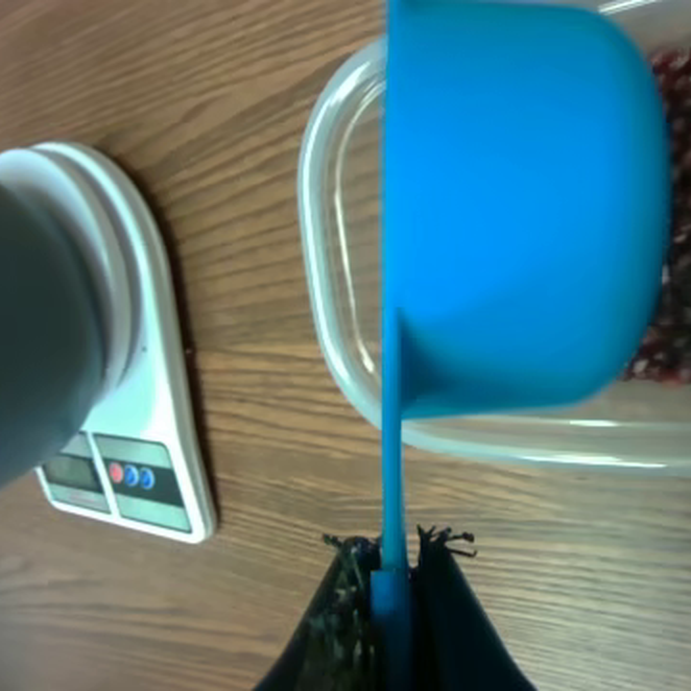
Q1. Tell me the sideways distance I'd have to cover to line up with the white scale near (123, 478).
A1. 0.167 m to the left

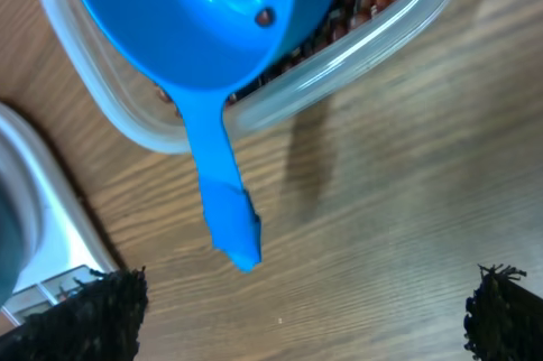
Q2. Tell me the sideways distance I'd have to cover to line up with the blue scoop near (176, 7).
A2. 0.056 m to the left

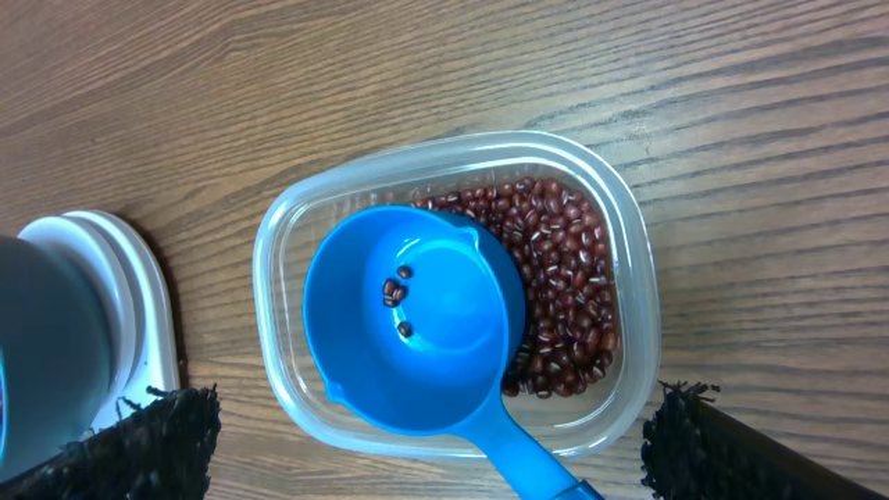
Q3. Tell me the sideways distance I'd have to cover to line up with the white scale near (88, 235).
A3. 0.237 m to the left

